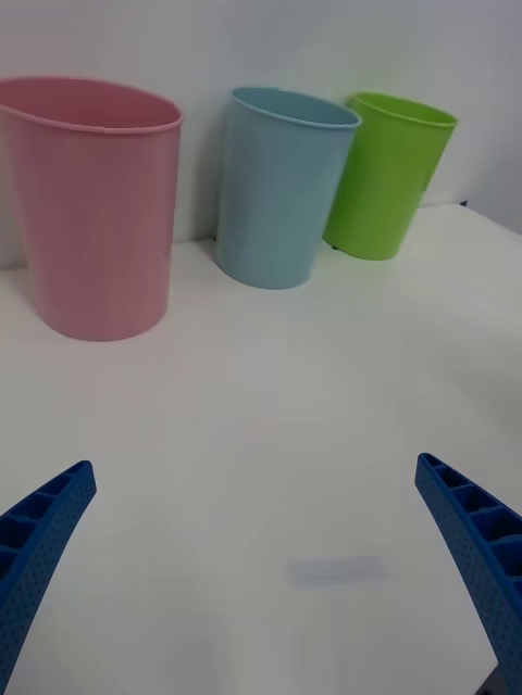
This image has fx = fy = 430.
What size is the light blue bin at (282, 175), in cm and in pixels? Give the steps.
True size: about 26.7 cm
Edge pixels: (252, 285), (299, 94)
Apparent size = sqrt((299 - 252)^2 + (285 - 94)^2) = 197 px
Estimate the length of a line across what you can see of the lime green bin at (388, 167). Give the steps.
True size: about 27.0 cm
Edge pixels: (361, 258), (406, 100)
Apparent size = sqrt((406 - 361)^2 + (258 - 100)^2) = 164 px
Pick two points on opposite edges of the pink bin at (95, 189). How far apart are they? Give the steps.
True size: about 26.5 cm
Edge pixels: (74, 337), (92, 80)
Apparent size = sqrt((92 - 74)^2 + (337 - 80)^2) = 258 px
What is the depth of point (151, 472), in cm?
35.8
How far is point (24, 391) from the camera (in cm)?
40.3
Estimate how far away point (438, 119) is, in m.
0.68
